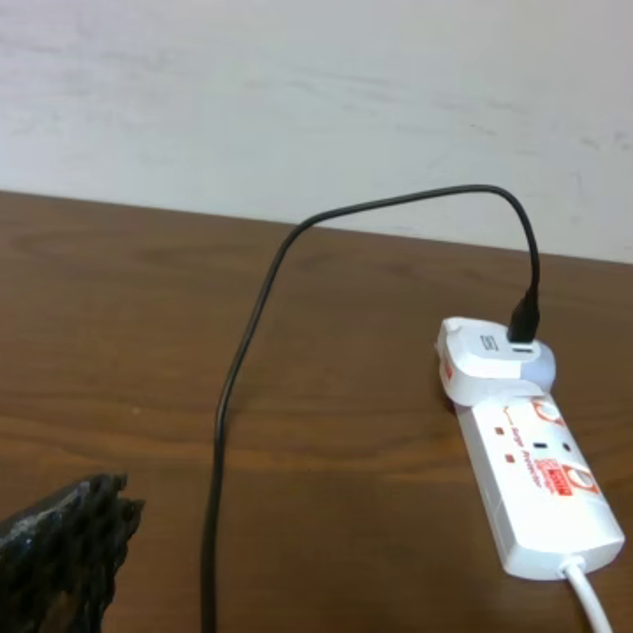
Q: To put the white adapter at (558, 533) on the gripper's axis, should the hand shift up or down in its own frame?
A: Down.
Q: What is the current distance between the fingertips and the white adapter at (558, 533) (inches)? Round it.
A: Approx. 8in.
